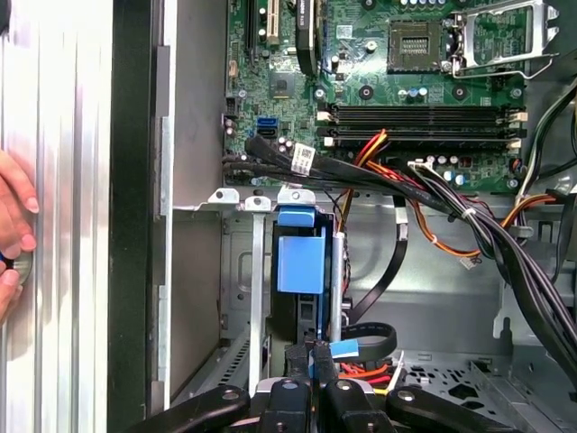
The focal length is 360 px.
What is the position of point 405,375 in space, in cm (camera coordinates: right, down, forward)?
(9.2, 12.1, 27.7)

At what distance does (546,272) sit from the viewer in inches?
8.88

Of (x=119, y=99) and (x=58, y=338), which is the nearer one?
(x=119, y=99)

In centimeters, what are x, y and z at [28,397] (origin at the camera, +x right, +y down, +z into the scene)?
(-25.8, 17.7, 35.3)

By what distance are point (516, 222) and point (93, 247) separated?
36.8 cm

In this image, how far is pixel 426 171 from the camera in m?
0.26

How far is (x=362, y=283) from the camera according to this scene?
314 mm

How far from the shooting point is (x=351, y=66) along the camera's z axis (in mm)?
295

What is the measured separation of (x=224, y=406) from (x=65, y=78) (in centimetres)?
36.7

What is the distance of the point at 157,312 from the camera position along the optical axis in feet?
0.53

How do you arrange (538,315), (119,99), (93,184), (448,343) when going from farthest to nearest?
(93,184), (448,343), (538,315), (119,99)

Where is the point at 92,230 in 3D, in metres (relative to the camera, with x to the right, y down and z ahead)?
(-0.188, 0.010, 0.343)

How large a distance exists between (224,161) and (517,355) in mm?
283

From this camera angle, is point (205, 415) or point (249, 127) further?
point (249, 127)

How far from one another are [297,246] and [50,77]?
334 mm

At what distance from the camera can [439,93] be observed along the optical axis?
0.944 ft

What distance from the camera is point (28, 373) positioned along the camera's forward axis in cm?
35.3

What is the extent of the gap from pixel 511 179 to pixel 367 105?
12.9 centimetres

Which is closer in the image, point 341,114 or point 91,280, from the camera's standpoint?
point 341,114

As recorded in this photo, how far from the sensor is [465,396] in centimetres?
25.7

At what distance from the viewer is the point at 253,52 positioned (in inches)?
11.84

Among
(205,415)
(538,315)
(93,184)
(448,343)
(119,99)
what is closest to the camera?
(205,415)

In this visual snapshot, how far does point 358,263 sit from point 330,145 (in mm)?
106
